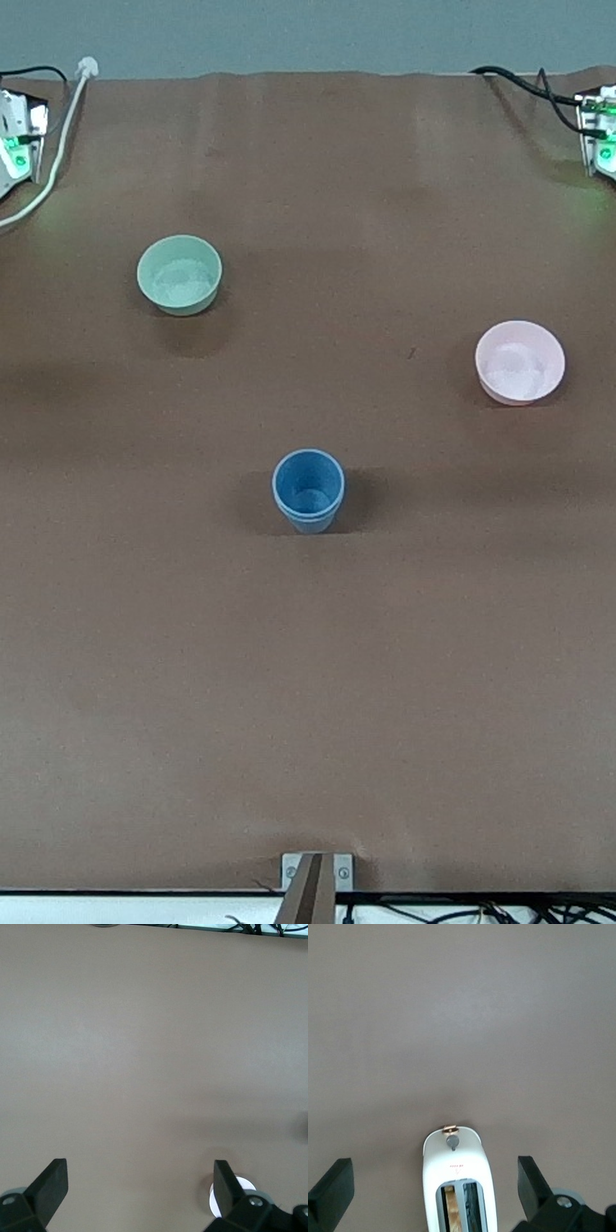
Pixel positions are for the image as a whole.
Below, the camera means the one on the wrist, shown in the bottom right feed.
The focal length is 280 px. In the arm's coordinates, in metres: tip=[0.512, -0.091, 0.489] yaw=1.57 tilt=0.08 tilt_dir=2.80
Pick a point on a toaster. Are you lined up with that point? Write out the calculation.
Toaster: at (459, 1180)
Where the gripper would land: (441, 1077)
Error right in the picture ~ 0.030 m
Error up in the picture ~ -0.177 m
Picture right, in the arm's axes = (cos(yaw), sin(yaw)) = (cos(1.57), sin(1.57)) = (0.001, 1.000)
Picture up, in the arm's axes = (-sin(yaw), cos(yaw)) = (-1.000, 0.001)
Move = error right * picture right + error up * picture up = 0.030 * (0.001, 1.000) + (-0.177) * (-1.000, 0.001) = (0.177, 0.030) m
Goal = tip + move = (0.512, -0.091) + (0.177, 0.030) = (0.689, -0.061) m
Length of the move = sqrt(0.177**2 + 0.030**2) = 0.180 m
Lined up (within 0.02 m)? 0.180 >= 0.02, so no
